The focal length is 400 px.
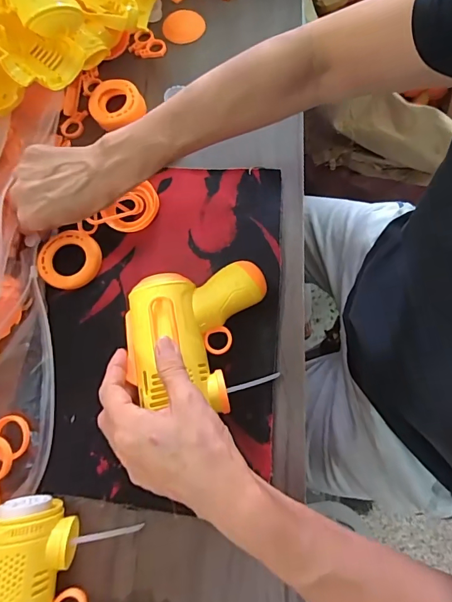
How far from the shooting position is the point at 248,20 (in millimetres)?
467

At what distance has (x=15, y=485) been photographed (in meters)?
0.39

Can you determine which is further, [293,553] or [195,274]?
[195,274]

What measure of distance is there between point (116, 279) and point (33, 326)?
87 millimetres

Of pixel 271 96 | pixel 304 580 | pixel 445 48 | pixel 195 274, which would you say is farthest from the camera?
pixel 195 274

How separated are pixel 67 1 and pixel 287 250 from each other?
1.035 ft

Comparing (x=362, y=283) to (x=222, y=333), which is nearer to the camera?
(x=222, y=333)

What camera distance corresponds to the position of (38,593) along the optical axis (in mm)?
338

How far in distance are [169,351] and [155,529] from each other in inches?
5.99

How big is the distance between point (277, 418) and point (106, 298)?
19.9 centimetres

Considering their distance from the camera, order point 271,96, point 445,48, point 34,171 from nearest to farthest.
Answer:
point 445,48 < point 271,96 < point 34,171

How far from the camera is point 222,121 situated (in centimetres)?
32.7

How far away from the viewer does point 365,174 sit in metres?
0.69

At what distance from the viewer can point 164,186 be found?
0.43m

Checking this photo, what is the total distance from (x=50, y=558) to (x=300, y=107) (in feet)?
1.33

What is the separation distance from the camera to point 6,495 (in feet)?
1.28

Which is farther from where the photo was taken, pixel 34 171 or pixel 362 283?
pixel 362 283

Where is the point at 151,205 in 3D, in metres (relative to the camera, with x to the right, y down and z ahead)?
(-0.076, -0.106, 0.420)

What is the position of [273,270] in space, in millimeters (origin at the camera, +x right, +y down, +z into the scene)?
(49, -35, 393)

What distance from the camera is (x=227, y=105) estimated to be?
0.32 metres

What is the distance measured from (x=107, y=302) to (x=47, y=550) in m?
0.19

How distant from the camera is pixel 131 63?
0.46m

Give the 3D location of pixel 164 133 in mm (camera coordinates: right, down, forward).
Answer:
(-51, -146, 326)
